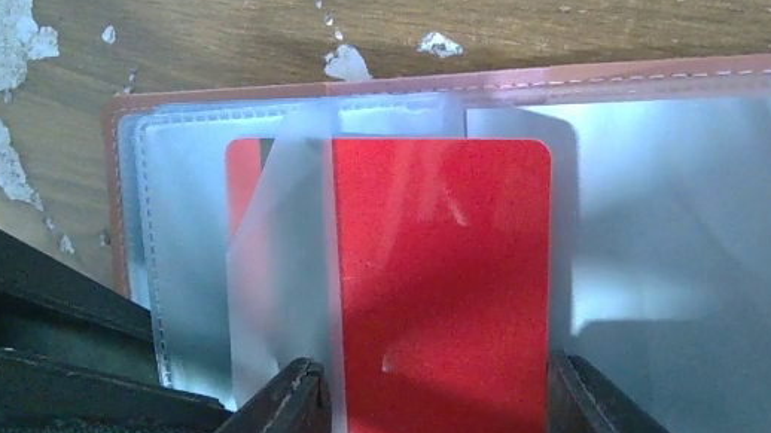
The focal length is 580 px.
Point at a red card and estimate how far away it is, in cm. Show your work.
Position in the image: (441, 217)
Edges: (344, 341), (546, 341)
Size in pixels = 546 - 344 = 202 px
Actual size: about 3.4 cm
Distance = focal length * actual size / size in pixels = 580 * 3.4 / 202 = 9.8 cm
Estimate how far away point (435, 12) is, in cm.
10.7
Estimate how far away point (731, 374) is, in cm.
9.0
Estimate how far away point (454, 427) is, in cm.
9.6
